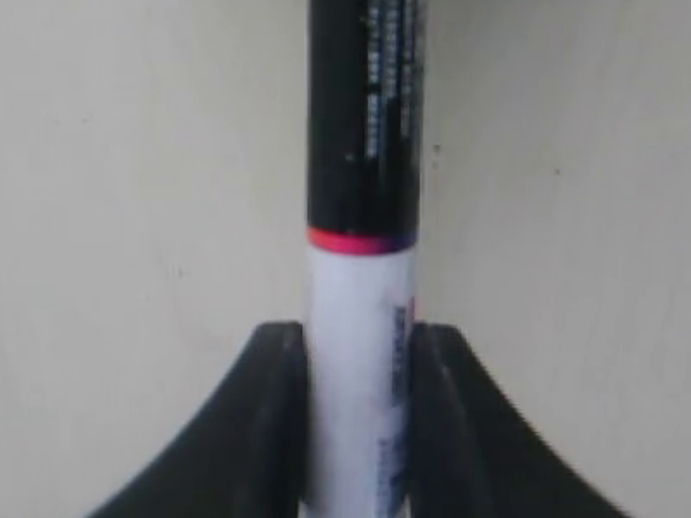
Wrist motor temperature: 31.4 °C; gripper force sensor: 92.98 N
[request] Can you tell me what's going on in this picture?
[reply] A blurry close-up shows two dark gripper fingers on either side of a black and white marker with a red band, against a plain pale surface.
[request] What's the camera depth reading for pixel (393, 252)? Measure in inches. Roughly is fine. Tell me briefly.
[reply] It's 4 in away.
[request] Identify the one closer to the camera: pixel (374, 322) or pixel (448, 233). Tell me briefly.
[reply] Pixel (374, 322), it seems.
[request] Which has the larger distance to the camera, pixel (363, 456) or pixel (589, 76)? Tell me briefly.
[reply] Pixel (589, 76) is more distant.
[request] how much farther is pixel (472, 306) compared to the marker at (363, 97)
Measure in inches. Roughly is fine. Tell me briefly.
[reply] by 3 in
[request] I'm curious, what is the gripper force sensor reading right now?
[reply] The gripper force sensor reads 92.98 N.
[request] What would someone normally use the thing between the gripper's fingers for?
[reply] It looks like a marker pen, which is normally used for writing or drawing.
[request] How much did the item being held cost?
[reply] The photo can't tell me that.
